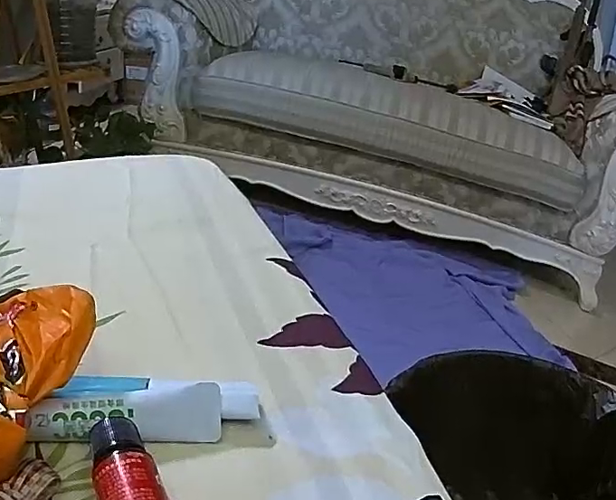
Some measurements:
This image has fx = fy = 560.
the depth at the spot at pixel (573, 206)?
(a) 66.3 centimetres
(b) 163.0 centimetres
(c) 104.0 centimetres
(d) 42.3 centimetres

b

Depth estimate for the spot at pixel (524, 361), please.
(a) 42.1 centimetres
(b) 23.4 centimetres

a

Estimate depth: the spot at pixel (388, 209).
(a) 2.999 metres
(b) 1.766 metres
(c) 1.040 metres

b

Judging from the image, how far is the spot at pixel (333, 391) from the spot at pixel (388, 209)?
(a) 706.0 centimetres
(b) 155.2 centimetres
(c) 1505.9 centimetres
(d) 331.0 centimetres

b

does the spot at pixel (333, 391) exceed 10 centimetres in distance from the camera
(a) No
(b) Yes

b

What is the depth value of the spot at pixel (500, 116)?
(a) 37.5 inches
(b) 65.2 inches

b

